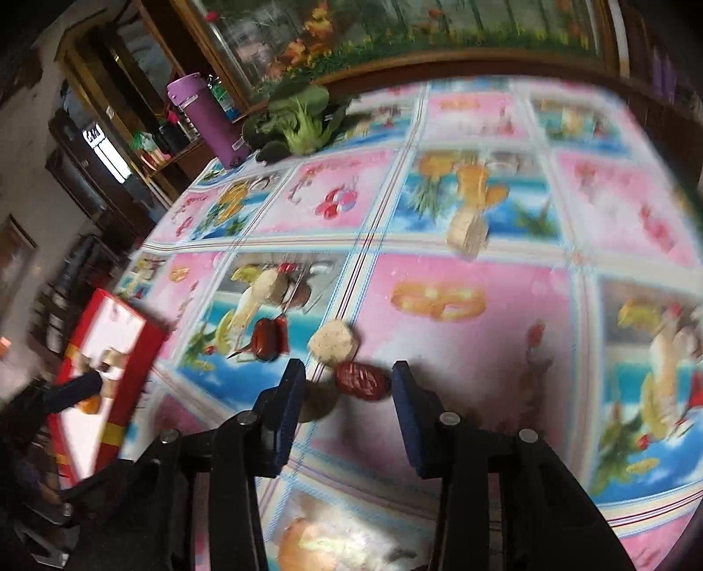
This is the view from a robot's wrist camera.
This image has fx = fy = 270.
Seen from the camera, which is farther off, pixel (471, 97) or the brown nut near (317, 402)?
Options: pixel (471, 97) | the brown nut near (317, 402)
pixel (471, 97)
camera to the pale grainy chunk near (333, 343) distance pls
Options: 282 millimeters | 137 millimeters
137 millimeters
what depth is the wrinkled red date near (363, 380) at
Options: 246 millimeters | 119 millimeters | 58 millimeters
119 millimeters
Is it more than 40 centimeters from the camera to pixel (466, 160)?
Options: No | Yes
No
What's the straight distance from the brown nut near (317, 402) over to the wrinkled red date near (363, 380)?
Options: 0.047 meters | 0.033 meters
0.033 meters
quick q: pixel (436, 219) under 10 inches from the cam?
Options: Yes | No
Yes
